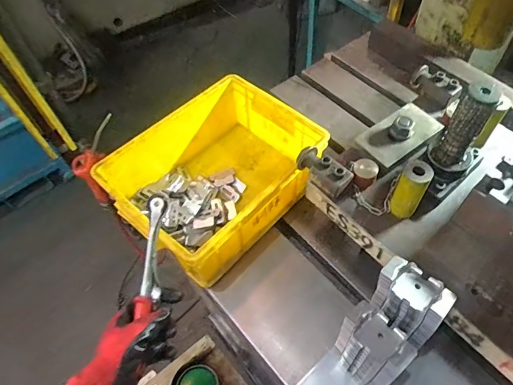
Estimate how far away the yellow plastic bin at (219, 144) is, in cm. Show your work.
Edges: (276, 98), (141, 234)
Actual size ≈ 36.4 cm
Size in the image = √((276 − 141)² + (234 − 98)²) = 192 px
Focal length ≈ 380 px
Depth = focal length × actual size / size in the image = 380 × 36.4 / 192 = 72.0 cm
